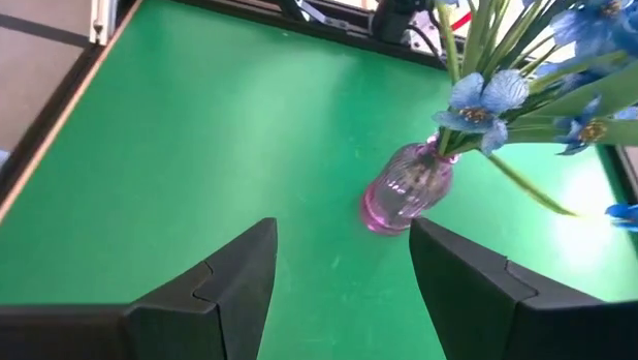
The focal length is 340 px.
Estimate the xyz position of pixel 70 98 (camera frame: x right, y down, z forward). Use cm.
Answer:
(-27.4, -8.9, 36.6)

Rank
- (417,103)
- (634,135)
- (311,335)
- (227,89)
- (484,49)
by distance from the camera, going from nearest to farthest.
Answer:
1. (634,135)
2. (484,49)
3. (311,335)
4. (227,89)
5. (417,103)

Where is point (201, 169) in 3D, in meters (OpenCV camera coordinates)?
(-0.126, -0.012, 0.360)

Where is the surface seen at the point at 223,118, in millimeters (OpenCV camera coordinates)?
(-113, -73, 396)

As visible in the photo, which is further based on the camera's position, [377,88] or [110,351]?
[377,88]

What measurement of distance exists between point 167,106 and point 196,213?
0.465 ft

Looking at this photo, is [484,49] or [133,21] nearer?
[484,49]

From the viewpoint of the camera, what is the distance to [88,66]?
0.390m

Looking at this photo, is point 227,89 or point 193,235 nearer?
point 193,235

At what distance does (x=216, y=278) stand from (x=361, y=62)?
1.576 ft

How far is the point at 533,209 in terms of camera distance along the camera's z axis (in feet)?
1.415

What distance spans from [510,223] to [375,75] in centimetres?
27.2

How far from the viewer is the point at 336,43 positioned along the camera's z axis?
0.505m

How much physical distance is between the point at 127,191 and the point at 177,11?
0.925 ft

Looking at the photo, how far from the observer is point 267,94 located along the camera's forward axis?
0.428m

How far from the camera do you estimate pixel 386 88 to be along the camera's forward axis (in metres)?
0.481

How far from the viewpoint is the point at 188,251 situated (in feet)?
1.036

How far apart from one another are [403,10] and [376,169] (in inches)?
9.04

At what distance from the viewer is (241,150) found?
0.381 m

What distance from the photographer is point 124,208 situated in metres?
0.322

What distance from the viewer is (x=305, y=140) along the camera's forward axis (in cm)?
40.7

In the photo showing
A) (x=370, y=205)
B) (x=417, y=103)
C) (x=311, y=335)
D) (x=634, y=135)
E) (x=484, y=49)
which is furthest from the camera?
(x=417, y=103)

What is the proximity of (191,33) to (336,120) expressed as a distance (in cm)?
23.1
